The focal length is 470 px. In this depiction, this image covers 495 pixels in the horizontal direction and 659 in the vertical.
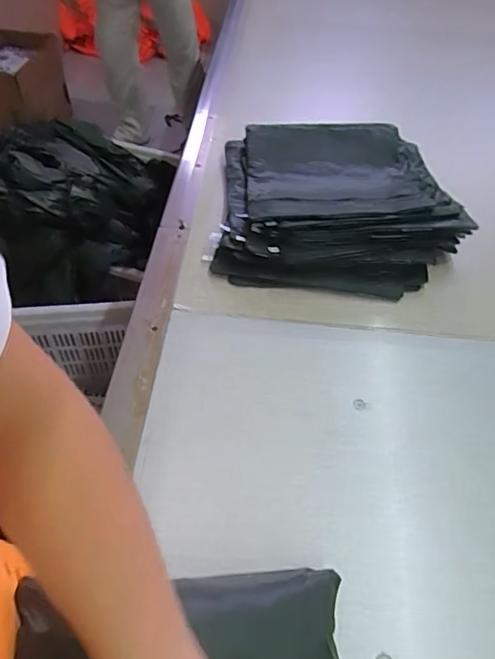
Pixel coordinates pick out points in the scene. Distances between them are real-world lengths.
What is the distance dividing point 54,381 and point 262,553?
10.25 inches

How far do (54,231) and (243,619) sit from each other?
1.09 m

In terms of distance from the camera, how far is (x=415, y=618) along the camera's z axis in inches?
15.94

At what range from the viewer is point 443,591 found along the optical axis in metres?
0.42

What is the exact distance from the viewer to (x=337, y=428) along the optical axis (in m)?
0.52

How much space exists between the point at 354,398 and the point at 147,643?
1.152ft

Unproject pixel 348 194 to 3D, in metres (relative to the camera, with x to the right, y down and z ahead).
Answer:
(0.154, -0.206, 0.726)

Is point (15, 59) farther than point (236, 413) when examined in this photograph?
Yes

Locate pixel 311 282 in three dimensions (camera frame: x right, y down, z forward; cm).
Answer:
(8.7, -6.4, 64.7)

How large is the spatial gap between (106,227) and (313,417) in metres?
0.91

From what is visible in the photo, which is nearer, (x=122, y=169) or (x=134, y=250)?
(x=134, y=250)

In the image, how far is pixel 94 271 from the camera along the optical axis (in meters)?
1.22

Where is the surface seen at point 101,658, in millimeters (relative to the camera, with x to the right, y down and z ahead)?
(-79, 179, 258)

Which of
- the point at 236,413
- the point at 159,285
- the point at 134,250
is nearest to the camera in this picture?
the point at 236,413

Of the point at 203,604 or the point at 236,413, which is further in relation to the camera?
the point at 236,413

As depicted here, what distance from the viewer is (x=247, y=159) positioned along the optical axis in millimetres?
806

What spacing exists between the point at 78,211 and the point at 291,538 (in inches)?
40.55

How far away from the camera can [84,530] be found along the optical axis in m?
0.27

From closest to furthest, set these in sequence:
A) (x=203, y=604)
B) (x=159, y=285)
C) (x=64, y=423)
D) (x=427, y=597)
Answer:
(x=64, y=423) → (x=203, y=604) → (x=427, y=597) → (x=159, y=285)

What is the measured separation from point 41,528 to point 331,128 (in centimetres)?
81.1

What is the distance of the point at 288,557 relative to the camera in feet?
1.41

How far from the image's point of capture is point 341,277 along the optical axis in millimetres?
649

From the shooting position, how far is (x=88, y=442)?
0.929ft
